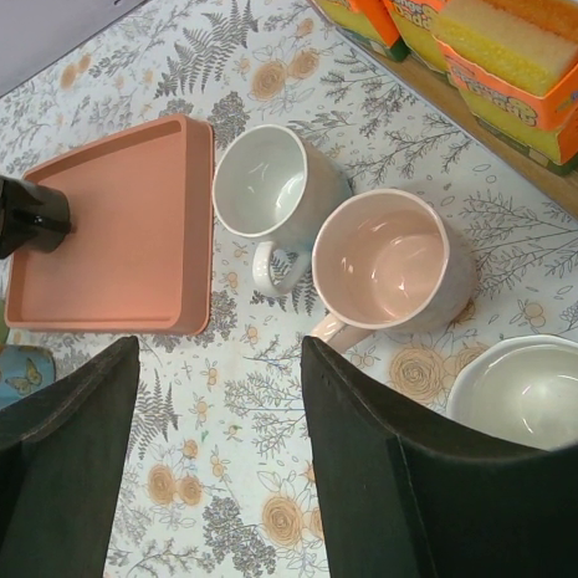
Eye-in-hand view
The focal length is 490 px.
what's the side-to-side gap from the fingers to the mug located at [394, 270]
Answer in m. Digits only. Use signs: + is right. 0.134
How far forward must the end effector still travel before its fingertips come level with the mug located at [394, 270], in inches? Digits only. 6.8
